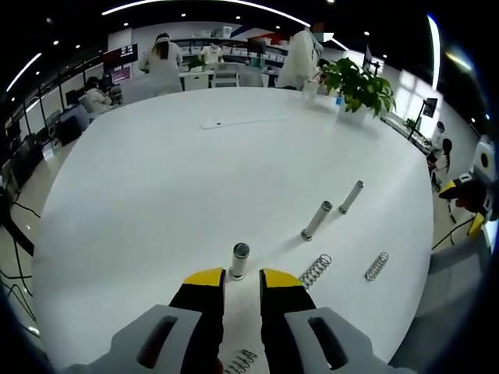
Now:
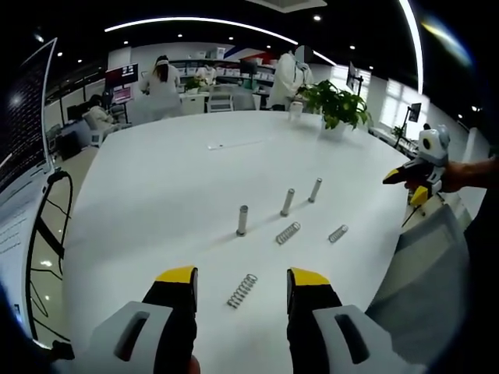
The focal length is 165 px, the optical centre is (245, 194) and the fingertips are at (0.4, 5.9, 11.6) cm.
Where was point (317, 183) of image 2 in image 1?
[357, 188]
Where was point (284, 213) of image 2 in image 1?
[309, 234]
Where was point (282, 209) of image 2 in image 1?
[306, 229]
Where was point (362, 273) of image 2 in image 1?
[400, 318]
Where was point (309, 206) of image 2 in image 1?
[341, 220]
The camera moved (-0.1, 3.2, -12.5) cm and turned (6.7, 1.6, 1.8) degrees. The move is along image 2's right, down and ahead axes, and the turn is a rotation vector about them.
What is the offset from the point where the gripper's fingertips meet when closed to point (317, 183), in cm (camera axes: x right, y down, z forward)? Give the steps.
In image 1: (357, 188)
Lens distortion: too large to triangulate
Estimated depth ≈ 31.7 cm
Right of the camera ≈ 14.9 cm
Down from the camera ≈ -2.3 cm
Offset = (right, down, depth) - fingertips = (14.9, -2.3, 31.7) - (0.4, 5.9, 11.6) = (14.5, -8.2, 20.1) cm
Would the fingertips close on that exact spot? no
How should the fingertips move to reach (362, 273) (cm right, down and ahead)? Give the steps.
In image 1: (400, 318)
Lens distortion: too large to triangulate
Estimated depth ≈ 20.6 cm
Right of the camera ≈ 20.2 cm
Down from the camera ≈ 13.5 cm
Offset = (right, down, depth) - fingertips = (20.2, 13.5, 20.6) - (0.4, 5.9, 11.6) = (19.8, 7.6, 9.0) cm
Would the fingertips close on that exact spot? no
